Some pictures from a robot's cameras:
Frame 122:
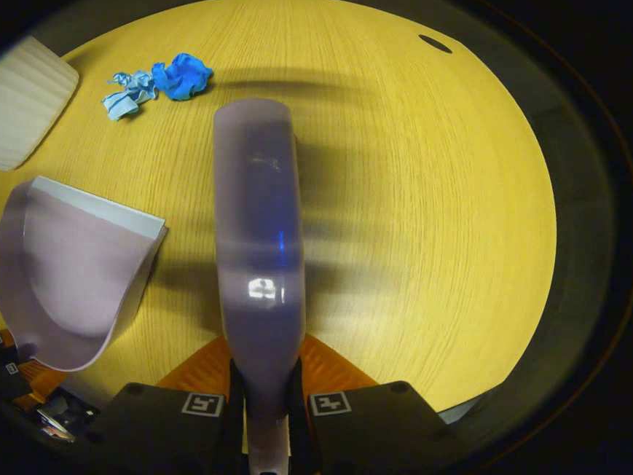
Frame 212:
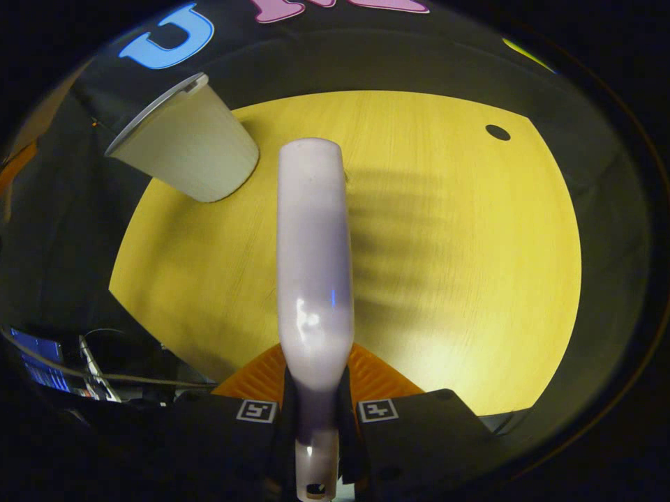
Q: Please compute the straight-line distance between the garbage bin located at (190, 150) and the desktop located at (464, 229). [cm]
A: Estimated: 36.1 cm.
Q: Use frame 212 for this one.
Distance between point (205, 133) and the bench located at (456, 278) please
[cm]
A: I'd say 36.5 cm.
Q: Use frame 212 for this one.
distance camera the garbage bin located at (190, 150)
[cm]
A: It's roughly 21.2 cm from the lens.
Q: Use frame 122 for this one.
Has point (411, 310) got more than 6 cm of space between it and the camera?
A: Yes
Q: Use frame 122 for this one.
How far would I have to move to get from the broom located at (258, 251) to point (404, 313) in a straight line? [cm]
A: Somewhere around 11.5 cm.
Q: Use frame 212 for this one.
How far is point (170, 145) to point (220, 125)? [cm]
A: Straight line: 7.5 cm.
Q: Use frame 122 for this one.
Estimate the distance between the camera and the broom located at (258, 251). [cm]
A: Roughly 8.1 cm.
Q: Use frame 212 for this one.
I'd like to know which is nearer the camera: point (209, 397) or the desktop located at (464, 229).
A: The closer one is point (209, 397).
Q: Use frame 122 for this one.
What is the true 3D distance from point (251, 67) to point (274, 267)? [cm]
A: Estimated: 17.1 cm.
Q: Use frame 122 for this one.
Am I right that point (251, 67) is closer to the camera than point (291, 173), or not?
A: No
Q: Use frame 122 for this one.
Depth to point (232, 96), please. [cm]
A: Maybe 12.9 cm.
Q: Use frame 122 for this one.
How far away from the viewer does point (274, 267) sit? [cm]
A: Point (274, 267) sits about 8.3 cm away.
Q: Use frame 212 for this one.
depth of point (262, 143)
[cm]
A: It's roughly 35.4 cm from the lens.
